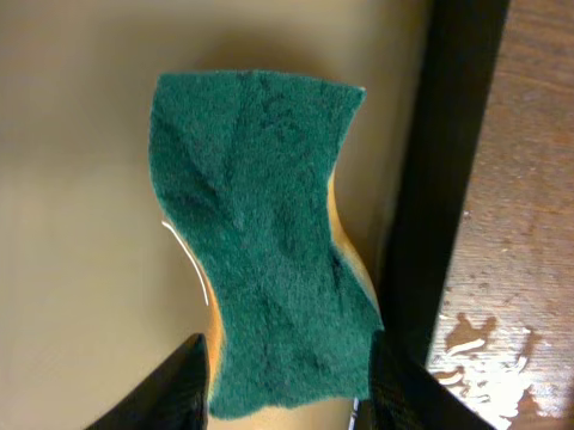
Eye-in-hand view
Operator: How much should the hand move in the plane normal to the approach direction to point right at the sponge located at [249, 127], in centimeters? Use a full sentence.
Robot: The alignment correction needed for the sponge located at [249, 127] in the gripper's own frame is 1.2 cm to the left and 4.5 cm up.
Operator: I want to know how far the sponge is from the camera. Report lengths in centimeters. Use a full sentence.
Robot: The camera sees the sponge at a depth of 11.7 cm.
